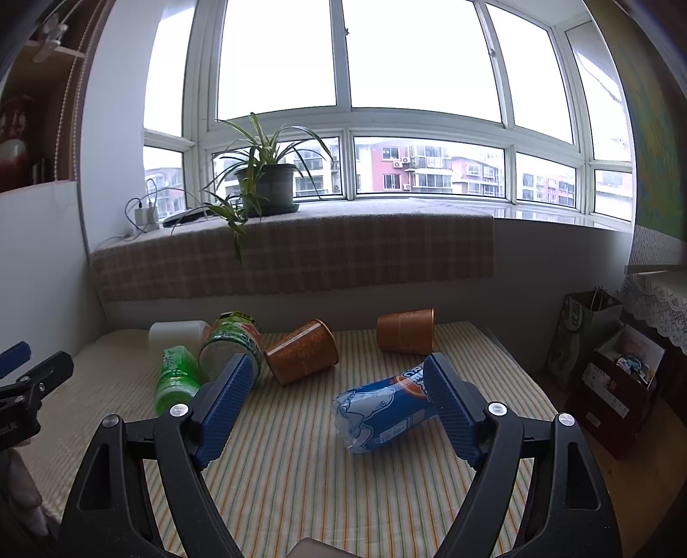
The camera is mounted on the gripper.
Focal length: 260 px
depth check: the blue cup at pixel (382, 412) beyond the orange cups at pixel (303, 356)? (Y/N)
N
Estimate, in the real 3D scene, the distance from the surface at (512, 178) to the blue cup at pixel (382, 412).
roughly 141.7 cm
Estimate how far from the lens the surface at (524, 335) is.
roughly 53.9 cm
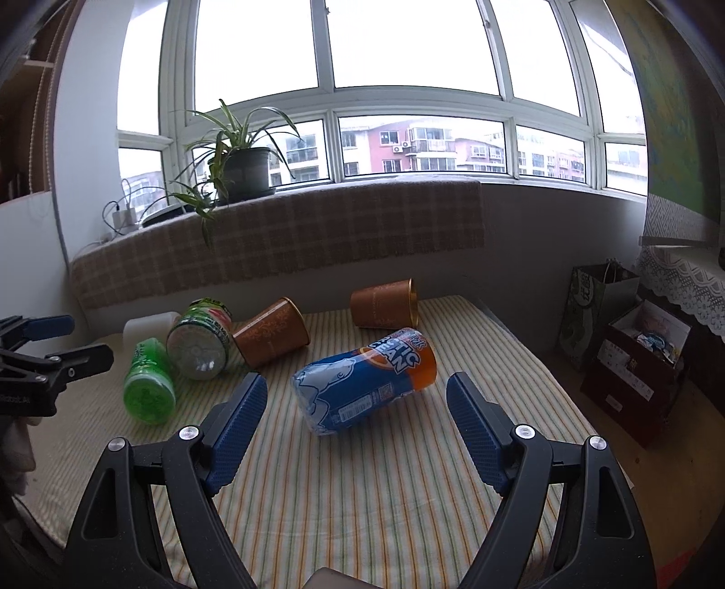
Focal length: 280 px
depth check: the blue cup at pixel (365, 378) beyond the potted plant at pixel (240, 170)? (Y/N)
N
Estimate, in the real 3D scene, the distance from the blue cup at pixel (365, 378) to the potted plant at pixel (240, 170).
roughly 50.2 cm
Estimate how far from the lens the surface at (537, 278) is.
roughly 52.6 cm
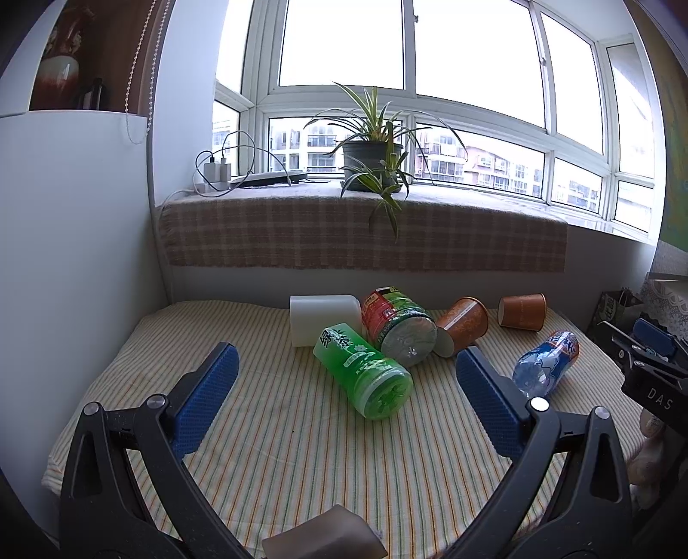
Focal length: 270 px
depth check: the potted plant at pixel (372, 157) beyond the green bottle at pixel (363, 372)? (Y/N)
Y
Estimate, in the real 3D scene, the distance from the white cup at pixel (324, 317) to the green bottle at pixel (363, 372).
roughly 11.1 cm
Estimate how far from the lens the blue bottle at pixel (546, 361) is.
roughly 23.2 cm
